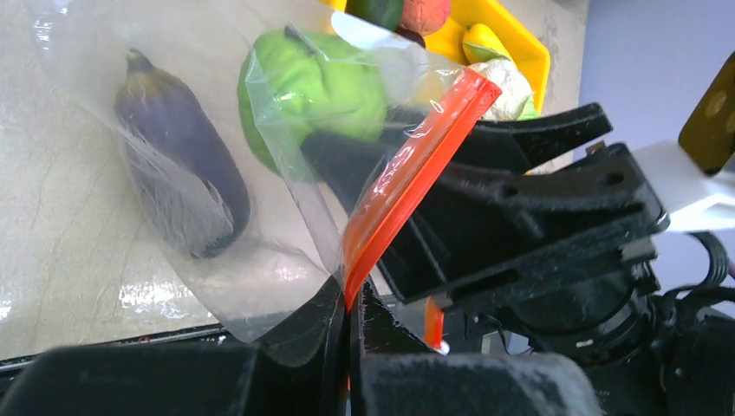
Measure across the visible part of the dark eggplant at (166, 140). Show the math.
True size ≈ 16.6 cm
Edge pixels: (126, 60), (222, 251)
Apparent size = √((222 − 126)² + (251 − 60)²) = 214 px
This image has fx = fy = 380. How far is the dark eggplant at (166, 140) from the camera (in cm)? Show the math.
Depth = focal length × true size / apparent size = 380 × 16.6 / 214 = 29.5 cm
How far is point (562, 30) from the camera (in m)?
0.697
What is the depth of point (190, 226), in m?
0.311
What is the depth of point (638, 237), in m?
0.119
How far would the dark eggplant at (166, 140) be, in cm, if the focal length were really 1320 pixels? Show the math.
Depth = focal length × true size / apparent size = 1320 × 16.6 / 214 = 102.4 cm
